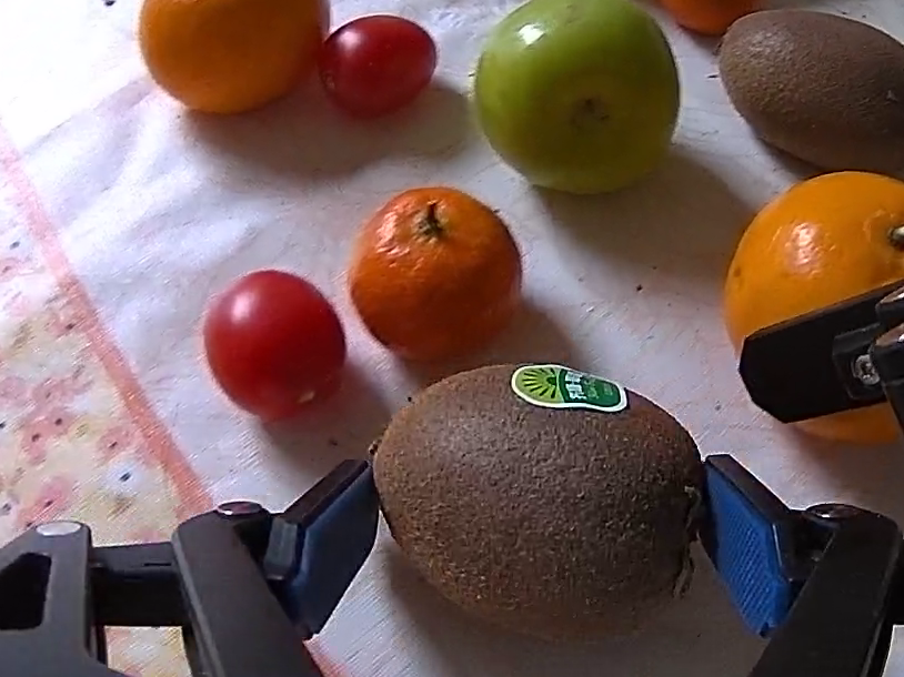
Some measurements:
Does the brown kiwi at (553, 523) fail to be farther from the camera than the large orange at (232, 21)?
yes
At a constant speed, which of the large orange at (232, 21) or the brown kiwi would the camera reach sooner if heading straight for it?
the brown kiwi
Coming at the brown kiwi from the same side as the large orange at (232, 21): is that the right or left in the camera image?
left
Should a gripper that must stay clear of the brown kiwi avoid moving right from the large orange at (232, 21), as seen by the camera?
yes
